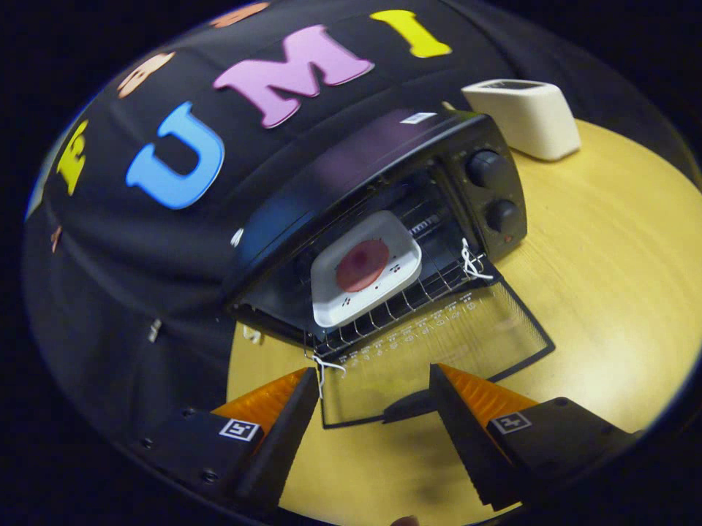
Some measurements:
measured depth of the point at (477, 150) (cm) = 14.7
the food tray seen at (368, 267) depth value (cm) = 28.2
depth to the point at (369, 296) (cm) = 24.8
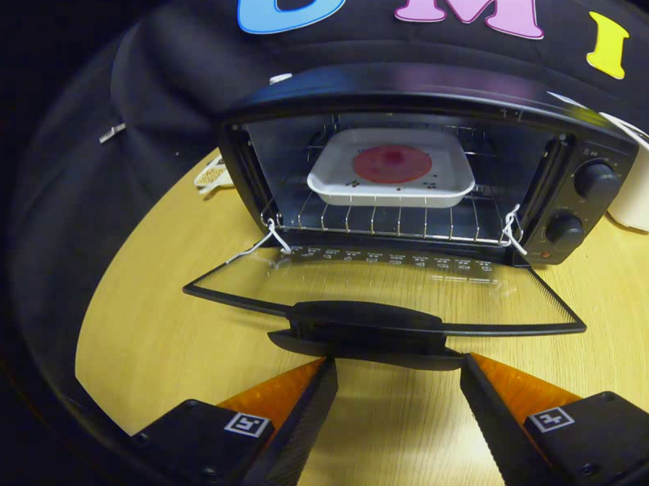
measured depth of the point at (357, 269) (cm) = 25.4
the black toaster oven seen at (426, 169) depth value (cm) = 24.5
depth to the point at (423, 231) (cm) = 21.4
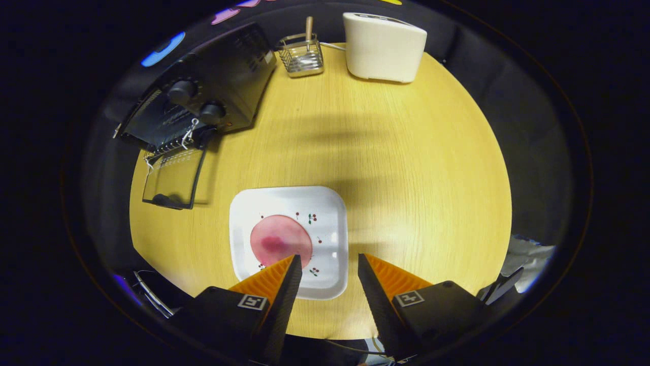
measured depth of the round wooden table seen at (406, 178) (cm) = 19.9
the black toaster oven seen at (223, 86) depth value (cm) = 13.4
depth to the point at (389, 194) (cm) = 19.9
